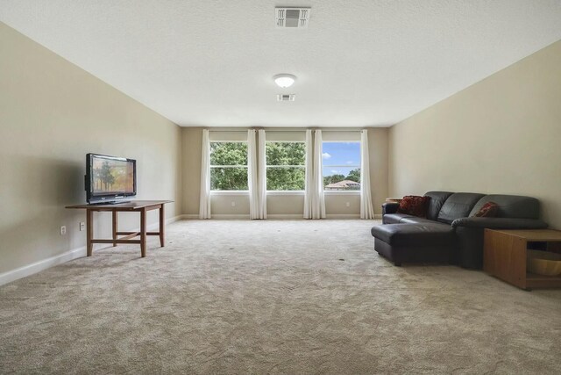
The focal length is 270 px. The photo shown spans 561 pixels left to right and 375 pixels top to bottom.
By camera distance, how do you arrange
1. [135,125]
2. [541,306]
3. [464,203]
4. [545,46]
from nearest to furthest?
[541,306], [545,46], [464,203], [135,125]

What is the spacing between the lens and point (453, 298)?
2.31m

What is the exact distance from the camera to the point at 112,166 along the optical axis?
3.92 metres

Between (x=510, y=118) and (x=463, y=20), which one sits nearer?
(x=463, y=20)

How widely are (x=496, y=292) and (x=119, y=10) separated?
428cm

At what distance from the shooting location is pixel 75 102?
12.0 feet

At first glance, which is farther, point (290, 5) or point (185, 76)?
point (185, 76)

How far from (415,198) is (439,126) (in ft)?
4.99

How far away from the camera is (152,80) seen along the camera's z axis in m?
4.14

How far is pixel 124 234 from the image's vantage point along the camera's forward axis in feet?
13.9

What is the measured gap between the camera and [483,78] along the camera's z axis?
13.3ft

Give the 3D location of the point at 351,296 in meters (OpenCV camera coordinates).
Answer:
(0.62, 0.95, 2.35)

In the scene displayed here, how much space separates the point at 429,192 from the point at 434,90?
5.95 ft

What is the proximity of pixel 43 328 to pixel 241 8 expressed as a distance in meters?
2.95

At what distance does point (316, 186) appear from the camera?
7633 millimetres

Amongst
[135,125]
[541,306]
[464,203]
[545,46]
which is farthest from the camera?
[135,125]

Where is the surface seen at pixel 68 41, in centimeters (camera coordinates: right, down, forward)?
(-238, -164, 303)

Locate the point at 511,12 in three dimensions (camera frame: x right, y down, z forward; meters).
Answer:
(2.16, -1.63, 2.52)

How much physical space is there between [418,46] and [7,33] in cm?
440

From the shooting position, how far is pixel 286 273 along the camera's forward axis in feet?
9.77

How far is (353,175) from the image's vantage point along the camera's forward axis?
788cm

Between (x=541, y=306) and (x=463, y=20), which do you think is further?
(x=463, y=20)

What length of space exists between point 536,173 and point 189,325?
13.4 feet
